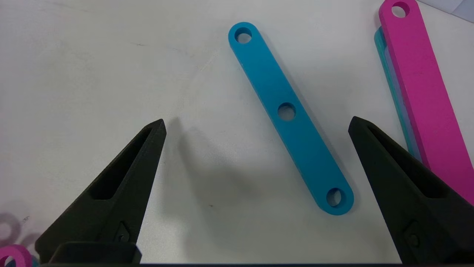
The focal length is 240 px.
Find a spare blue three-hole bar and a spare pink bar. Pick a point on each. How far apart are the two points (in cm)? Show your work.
Spare blue three-hole bar: at (290, 118), depth: about 13.2 cm
Spare pink bar: at (422, 93), depth: about 12.1 cm
Offset across the image: about 6.6 cm
Depth offset = 13.2 - 12.1 = 1.1 cm
Straight-line distance = sqrt(offset across the image^2 + depth offset^2) = sqrt(6.6^2 + 1.1^2) = 6.7 cm
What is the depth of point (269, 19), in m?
0.146
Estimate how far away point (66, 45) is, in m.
0.150
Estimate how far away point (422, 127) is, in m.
0.118
